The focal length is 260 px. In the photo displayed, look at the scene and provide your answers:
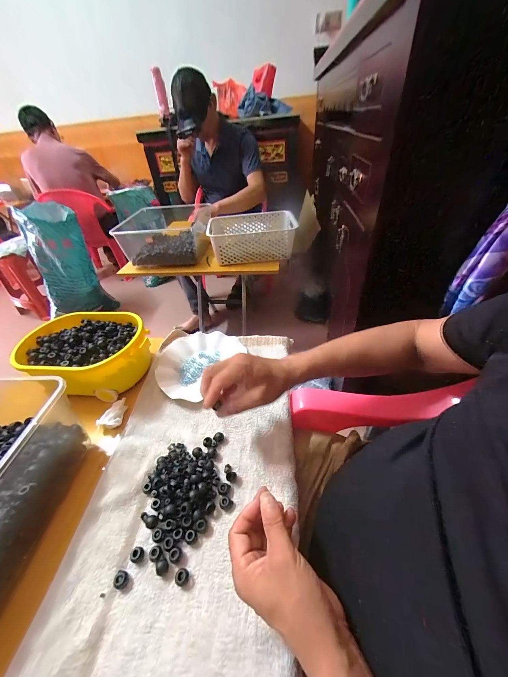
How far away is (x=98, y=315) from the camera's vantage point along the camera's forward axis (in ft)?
1.856

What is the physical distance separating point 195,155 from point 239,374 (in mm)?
1327

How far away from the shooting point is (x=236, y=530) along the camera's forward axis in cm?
27.9

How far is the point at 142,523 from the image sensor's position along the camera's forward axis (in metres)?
0.344

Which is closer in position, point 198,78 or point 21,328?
point 198,78

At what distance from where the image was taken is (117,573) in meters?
0.303

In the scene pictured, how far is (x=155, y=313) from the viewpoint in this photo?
2.089 meters

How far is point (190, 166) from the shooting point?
129.7cm

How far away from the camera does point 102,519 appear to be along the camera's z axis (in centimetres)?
35.2

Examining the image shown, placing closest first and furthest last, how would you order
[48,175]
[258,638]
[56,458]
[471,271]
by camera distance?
[258,638]
[56,458]
[471,271]
[48,175]

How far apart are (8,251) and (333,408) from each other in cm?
197.2

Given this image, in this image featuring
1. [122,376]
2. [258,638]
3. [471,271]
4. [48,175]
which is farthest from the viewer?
[48,175]

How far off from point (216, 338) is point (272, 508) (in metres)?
0.382

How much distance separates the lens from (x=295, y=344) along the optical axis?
1.536 metres

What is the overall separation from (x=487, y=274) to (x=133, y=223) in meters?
1.630

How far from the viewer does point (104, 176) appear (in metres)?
1.824

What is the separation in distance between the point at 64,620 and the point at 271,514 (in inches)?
10.12

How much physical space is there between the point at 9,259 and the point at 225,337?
1743mm

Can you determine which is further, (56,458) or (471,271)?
(471,271)

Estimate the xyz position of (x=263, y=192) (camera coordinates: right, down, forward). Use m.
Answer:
(0.046, -0.719, 1.272)

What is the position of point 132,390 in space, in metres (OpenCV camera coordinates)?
(-0.243, 0.105, 0.518)

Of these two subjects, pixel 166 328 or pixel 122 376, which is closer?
pixel 122 376

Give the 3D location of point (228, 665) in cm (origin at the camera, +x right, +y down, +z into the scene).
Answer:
(-2.4, 31.4, 24.9)
